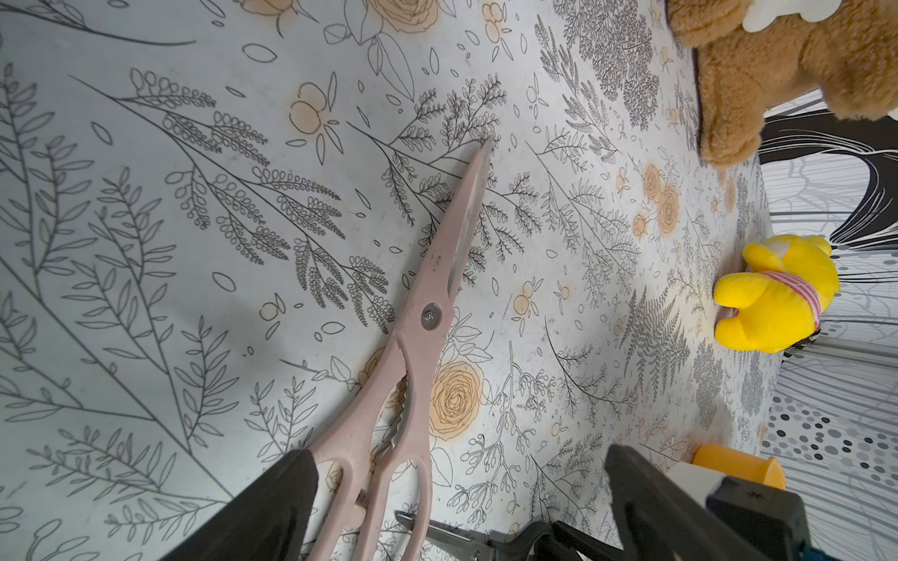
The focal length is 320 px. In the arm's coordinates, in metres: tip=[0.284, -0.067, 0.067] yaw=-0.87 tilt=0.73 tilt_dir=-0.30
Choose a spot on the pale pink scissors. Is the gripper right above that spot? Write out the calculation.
Pale pink scissors: pixel (419, 334)
Going straight down, the gripper lands at: (381, 396)
Error right in the picture ≈ 0.017 m
Error up in the picture ≈ 0.023 m
Picture right, in the arm's axes = (cos(yaw), sin(yaw)) = (cos(-0.87), sin(-0.87)) = (0.645, -0.764)
Picture up, in the arm's axes = (-sin(yaw), cos(yaw)) = (0.764, 0.645)
Move = error right × picture right + error up × picture up = 0.017 × (0.645, -0.764) + 0.023 × (0.764, 0.645) = (0.029, 0.002) m
Target = tip + move = (0.284, -0.067) + (0.029, 0.002) = (0.313, -0.065) m
Distance to move = √(0.029² + 0.002²) = 0.029 m
Lined up (within 0.02 m)? 0.029 ≥ 0.02, so no
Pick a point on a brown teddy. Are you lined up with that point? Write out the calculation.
Brown teddy: pixel (821, 45)
Going straight down, the gripper lands at: (381, 396)
Error right in the picture ≈ 0.317 m
Error up in the picture ≈ 0.198 m
Picture right, in the arm's axes = (cos(yaw), sin(yaw)) = (cos(-0.87), sin(-0.87)) = (0.645, -0.764)
Picture up, in the arm's axes = (-sin(yaw), cos(yaw)) = (0.764, 0.645)
Move = error right × picture right + error up × picture up = 0.317 × (0.645, -0.764) + 0.198 × (0.764, 0.645) = (0.356, -0.114) m
Target = tip + move = (0.284, -0.067) + (0.356, -0.114) = (0.640, -0.181) m
Distance to move = √(0.356² + (-0.114)²) = 0.374 m
Lined up (within 0.02 m)? 0.374 ≥ 0.02, so no
